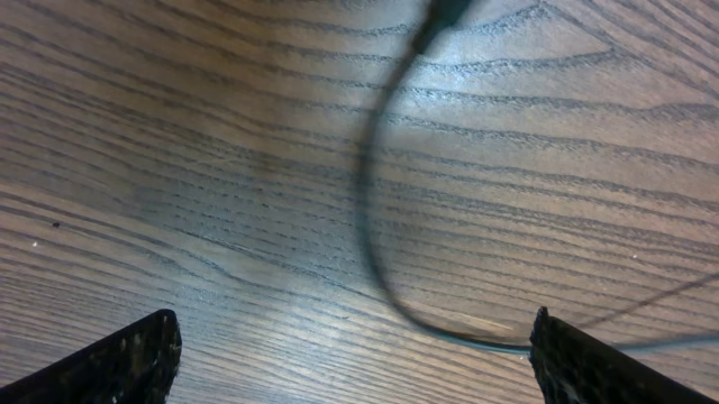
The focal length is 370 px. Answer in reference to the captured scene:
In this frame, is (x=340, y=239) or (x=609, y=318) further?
(x=609, y=318)

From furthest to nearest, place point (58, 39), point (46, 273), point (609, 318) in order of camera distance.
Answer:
1. point (609, 318)
2. point (46, 273)
3. point (58, 39)

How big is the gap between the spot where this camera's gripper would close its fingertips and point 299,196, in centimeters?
6.0

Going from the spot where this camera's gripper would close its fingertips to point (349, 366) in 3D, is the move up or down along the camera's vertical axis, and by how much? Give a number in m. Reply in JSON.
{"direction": "down", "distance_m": 0.044}

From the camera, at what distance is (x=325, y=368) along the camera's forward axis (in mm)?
172

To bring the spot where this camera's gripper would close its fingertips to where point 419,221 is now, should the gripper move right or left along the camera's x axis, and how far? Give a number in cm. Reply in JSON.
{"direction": "right", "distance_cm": 2.4}

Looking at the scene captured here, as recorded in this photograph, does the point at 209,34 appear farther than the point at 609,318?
No

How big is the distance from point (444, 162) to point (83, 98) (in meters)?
0.124

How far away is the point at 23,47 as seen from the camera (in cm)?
11.0

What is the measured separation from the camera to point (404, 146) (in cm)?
13.3

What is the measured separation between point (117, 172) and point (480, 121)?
130 millimetres

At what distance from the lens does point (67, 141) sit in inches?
4.81

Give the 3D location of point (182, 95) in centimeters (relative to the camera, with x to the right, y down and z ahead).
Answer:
(-5.9, -3.5, 12.0)

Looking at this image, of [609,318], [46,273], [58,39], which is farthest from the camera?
[609,318]

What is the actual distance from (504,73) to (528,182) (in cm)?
4.4

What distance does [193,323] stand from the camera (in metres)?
0.156

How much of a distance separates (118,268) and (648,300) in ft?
0.777

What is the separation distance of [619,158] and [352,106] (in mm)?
108

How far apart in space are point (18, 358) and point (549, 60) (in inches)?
9.59

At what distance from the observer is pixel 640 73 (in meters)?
0.130

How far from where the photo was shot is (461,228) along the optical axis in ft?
0.488

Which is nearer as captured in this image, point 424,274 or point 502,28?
point 502,28

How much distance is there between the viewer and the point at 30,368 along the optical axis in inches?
6.20

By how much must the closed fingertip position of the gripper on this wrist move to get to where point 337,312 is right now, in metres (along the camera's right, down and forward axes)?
(-0.009, 0.014, 0.065)

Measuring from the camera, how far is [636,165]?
144 mm

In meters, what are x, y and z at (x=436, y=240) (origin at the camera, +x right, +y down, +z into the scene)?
(0.031, 0.015, 0.150)

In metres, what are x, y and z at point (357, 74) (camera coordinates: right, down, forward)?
(-0.001, -0.043, 0.122)
